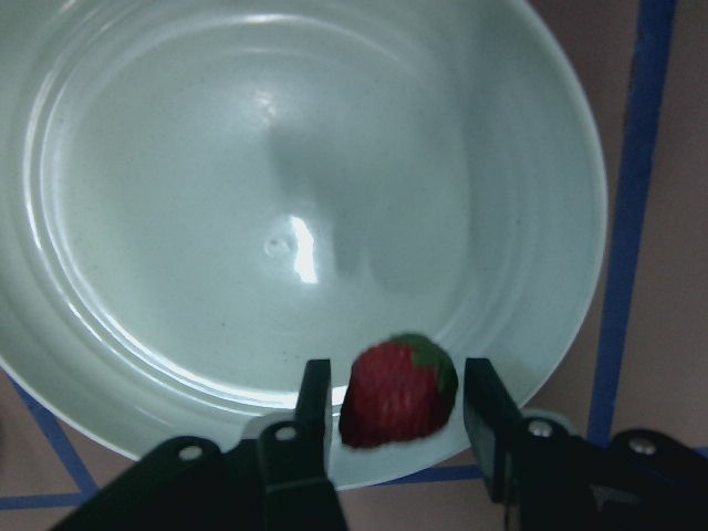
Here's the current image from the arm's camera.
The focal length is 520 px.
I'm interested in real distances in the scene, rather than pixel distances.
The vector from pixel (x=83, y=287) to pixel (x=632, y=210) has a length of nineteen centimetres.
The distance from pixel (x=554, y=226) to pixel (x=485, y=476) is seven centimetres.
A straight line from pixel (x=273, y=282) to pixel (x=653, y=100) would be thirteen centimetres long.
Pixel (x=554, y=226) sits sixteen centimetres from the camera.
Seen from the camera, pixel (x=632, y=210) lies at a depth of seventeen centimetres.
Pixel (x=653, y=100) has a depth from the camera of fifteen centimetres.
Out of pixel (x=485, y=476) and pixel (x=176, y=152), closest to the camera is pixel (x=485, y=476).
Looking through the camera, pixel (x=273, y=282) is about eighteen centimetres away.
